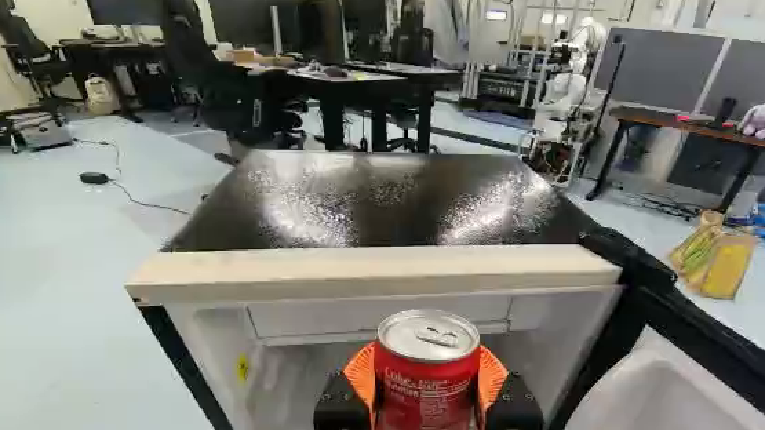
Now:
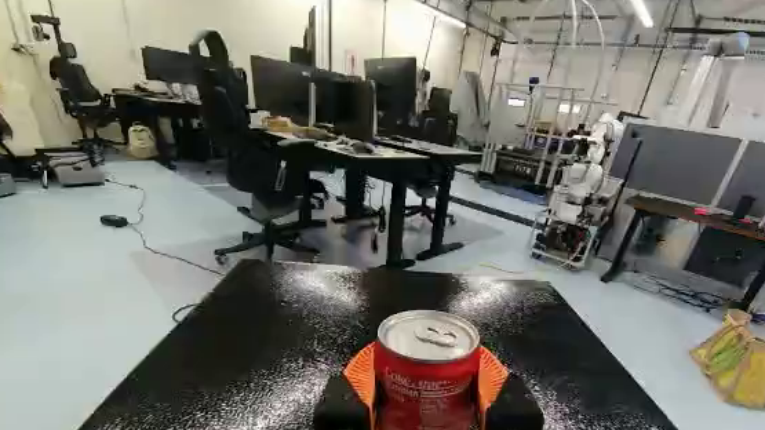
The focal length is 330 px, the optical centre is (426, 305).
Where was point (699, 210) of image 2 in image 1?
[682, 117]
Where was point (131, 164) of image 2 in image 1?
[95, 121]
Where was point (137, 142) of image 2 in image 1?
[96, 96]
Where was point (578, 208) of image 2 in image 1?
[562, 125]
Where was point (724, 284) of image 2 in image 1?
[705, 193]
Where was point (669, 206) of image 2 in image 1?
[652, 115]
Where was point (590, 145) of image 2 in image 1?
[572, 53]
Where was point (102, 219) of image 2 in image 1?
[82, 178]
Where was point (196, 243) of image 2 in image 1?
[182, 192]
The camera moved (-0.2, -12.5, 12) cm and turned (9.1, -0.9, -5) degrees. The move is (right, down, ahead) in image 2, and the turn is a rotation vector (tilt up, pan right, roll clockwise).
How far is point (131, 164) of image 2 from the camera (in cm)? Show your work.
Same point in image 1: (95, 121)
Lens distortion: too large to triangulate
Estimated depth: about 402.1 cm
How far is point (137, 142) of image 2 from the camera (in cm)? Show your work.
Same point in image 1: (96, 96)
Lens distortion: too large to triangulate
Estimated depth: about 412.4 cm
